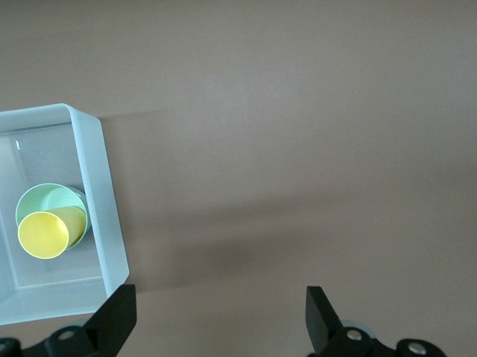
For alignment with the cup at (44, 234), is a rightward move of the end effector required? Write 1 for yes and 0 for no.
0
Along the gripper's axis, how far is the bin at (93, 193) ahead of the jaws? Reply in plain English.
Approx. 28.0 cm.
Sideways distance, fingertips to the bin at (93, 193)? Reply in plain English.
I'd say 21.7 cm left.
Report the distance the cup at (44, 234) lies ahead of the fingertips along the gripper's heading. Reply in plain English.
Still 28.0 cm.
